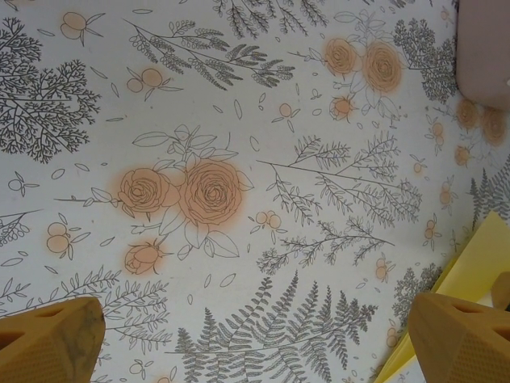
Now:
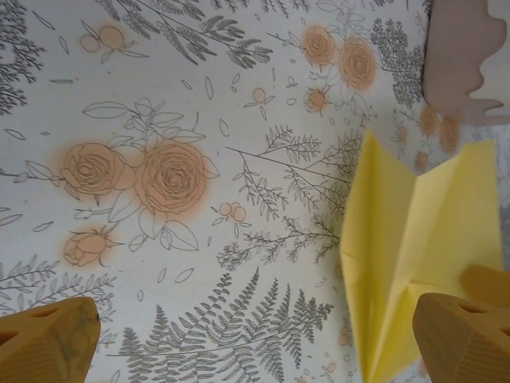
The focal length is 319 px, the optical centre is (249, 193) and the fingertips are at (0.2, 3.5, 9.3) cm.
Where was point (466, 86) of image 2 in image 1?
[505, 74]
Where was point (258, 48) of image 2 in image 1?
[281, 67]
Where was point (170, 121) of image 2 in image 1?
[206, 143]
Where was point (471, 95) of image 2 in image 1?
[508, 83]
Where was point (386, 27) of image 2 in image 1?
[409, 27]
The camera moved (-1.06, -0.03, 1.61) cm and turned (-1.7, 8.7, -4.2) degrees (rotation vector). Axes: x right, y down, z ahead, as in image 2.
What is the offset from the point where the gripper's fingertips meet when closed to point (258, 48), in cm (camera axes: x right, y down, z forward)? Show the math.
Same point in image 1: (281, 67)
Lens distortion: small
Without the rotation = (281, 67) rotated by (1.7, -8.7, 4.2) degrees = (242, 58)
Shift in x = 242 − 258 = -16 px
Pixels from centre = 242 − 249 = -7 px
Depth = (focal length × move right − pixels from centre × move ahead) / shift = (319 × (-1.06) − (-7) × 1.61) / (-16) = (-338.14 − (-11.27)) / (-16) = -326.87 / (-16) = 20.4 cm
Right of the camera = (x − centre x) × depth / focal length = (258 − 249) × 20.4 / 319 = 0.6 cm
Down from the camera = (y − centre y) × depth / focal length = (48 − 193) × 20.4 / 319 = -9.3 cm
From the fingertips = (right, down, depth) − fingertips = (0.6, -9.3, 20.4) − (0.2, 3.5, 9.3) = (0.4, -12.8, 11.1) cm
Between the fingers? no
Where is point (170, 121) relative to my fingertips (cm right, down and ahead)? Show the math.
Same point in image 1: (206, 143)
Lens distortion: small
Without the rotation = (206, 143) rotated by (1.7, -8.7, 4.2) degrees = (159, 127)
Shift in x = 159 − 170 = -11 px
Pixels from centre = 159 − 249 = -90 px
Depth = (focal length × move right − pixels from centre × move ahead) / shift = (319 × (-1.06) − (-90) × 1.61) / (-11) = (-338.14 − (-144.9)) / (-11) = -193.24 / (-11) = 17.6 cm
Right of the camera = (x − centre x) × depth / focal length = (170 − 249) × 17.6 / 319 = -4.4 cm
Down from the camera = (y − centre y) × depth / focal length = (121 − 193) × 17.6 / 319 = -4.0 cm
From the fingertips = (right, down, depth) − fingertips = (-4.4, -4.0, 17.6) − (0.2, 3.5, 9.3) = (-4.6, -7.5, 8.3) cm
Between the fingers? no
